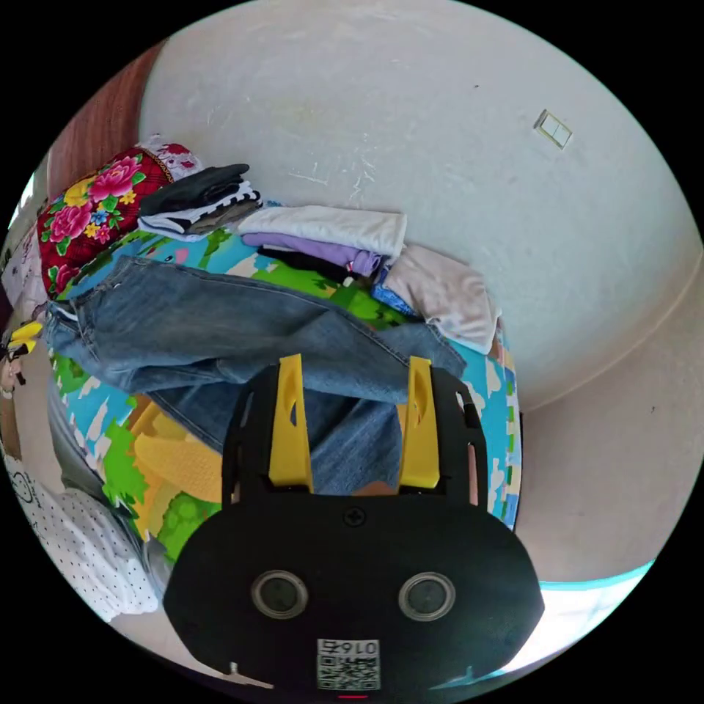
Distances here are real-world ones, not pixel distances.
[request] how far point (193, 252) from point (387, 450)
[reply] about 28.4 in
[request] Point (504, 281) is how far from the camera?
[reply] about 25.5 in
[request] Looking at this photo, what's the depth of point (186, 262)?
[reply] about 17.1 in
